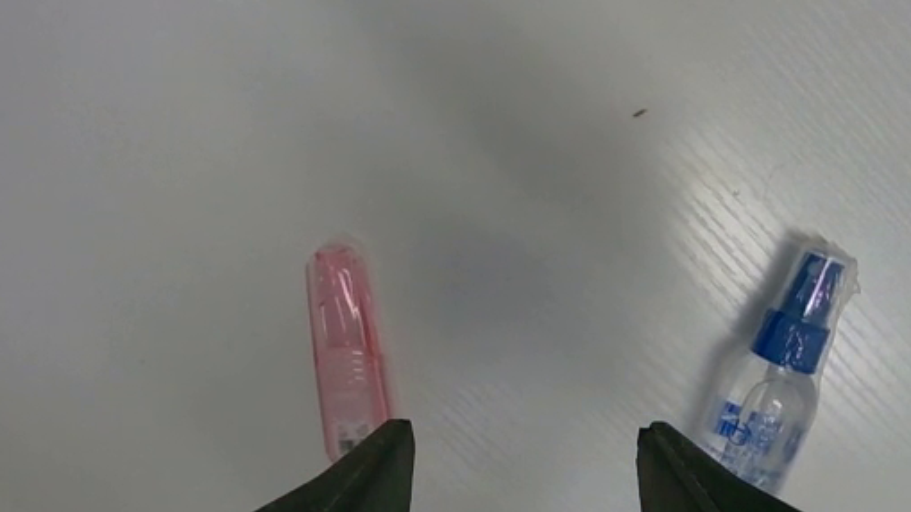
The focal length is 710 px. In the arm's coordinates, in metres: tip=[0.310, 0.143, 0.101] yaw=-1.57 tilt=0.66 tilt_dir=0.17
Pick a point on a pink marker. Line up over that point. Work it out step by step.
Pink marker: at (348, 351)
Spot straight below the gripper: (567, 328)
Error right in the image ≈ -0.082 m
Error up in the image ≈ -0.009 m
Image right, in the arm's axes = (cos(yaw), sin(yaw)) = (cos(-1.57), sin(-1.57)) = (0.001, -1.000)
Image up, in the arm's axes = (-sin(yaw), cos(yaw)) = (1.000, 0.001)
Move = error right × image right + error up × image up = -0.082 × (0.001, -1.000) + (-0.009) × (1.000, 0.001) = (-0.009, 0.082) m
Target = tip + move = (0.310, 0.143) + (-0.009, 0.082) = (0.301, 0.225) m
Distance to move = √((-0.009)² + 0.082²) = 0.082 m
Already lined up (within 0.02 m)? 0.082 ≥ 0.02, so no
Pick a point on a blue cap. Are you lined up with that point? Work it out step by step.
Blue cap: at (793, 335)
Spot straight below the gripper: (567, 328)
Error right in the image ≈ 0.076 m
Error up in the image ≈ 0.004 m
Image right, in the arm's axes = (cos(yaw), sin(yaw)) = (cos(-1.57), sin(-1.57)) = (0.001, -1.000)
Image up, in the arm's axes = (-sin(yaw), cos(yaw)) = (1.000, 0.001)
Move = error right × image right + error up × image up = 0.076 × (0.001, -1.000) + 0.004 × (1.000, 0.001) = (0.004, -0.076) m
Target = tip + move = (0.310, 0.143) + (0.004, -0.076) = (0.314, 0.067) m
Distance to move = √(0.004² + (-0.076)²) = 0.076 m
Lined up (within 0.02 m)? 0.076 ≥ 0.02, so no
